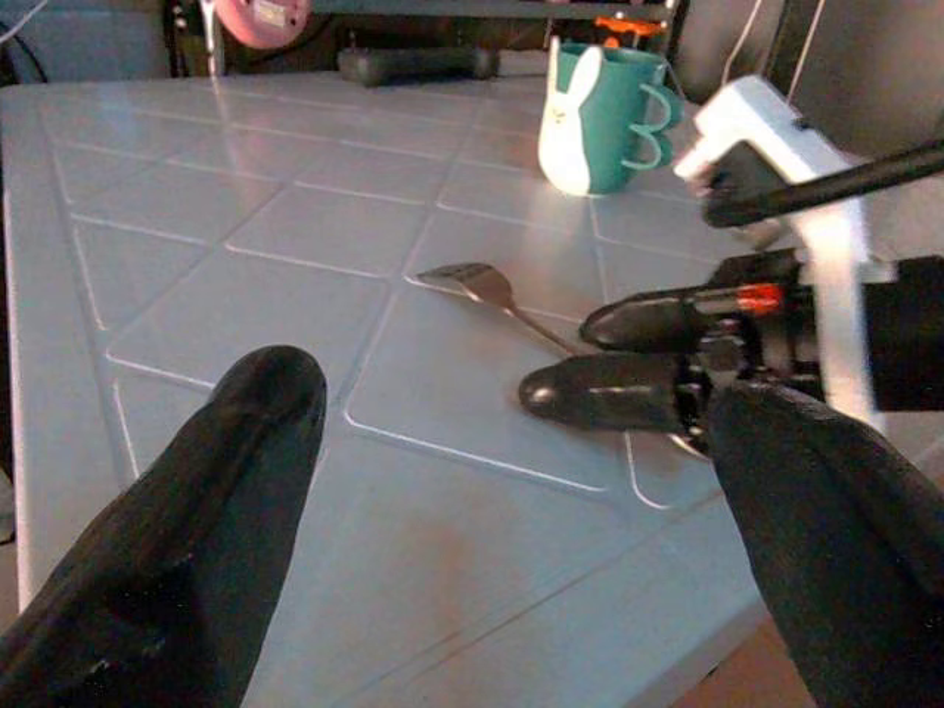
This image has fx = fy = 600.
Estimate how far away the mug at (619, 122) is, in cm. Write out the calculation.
Actual size ≈ 8.6 cm
Edges: (544, 113), (666, 129)
Size in the image = √((666 - 544)² + (129 - 113)²) = 123 px
Distance from the camera = focal length · actual size / size in the image = 600 · 8.6 / 123 = 42.0 cm
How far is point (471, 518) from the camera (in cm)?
18.2
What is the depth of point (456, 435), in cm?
21.1
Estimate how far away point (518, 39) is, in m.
0.877
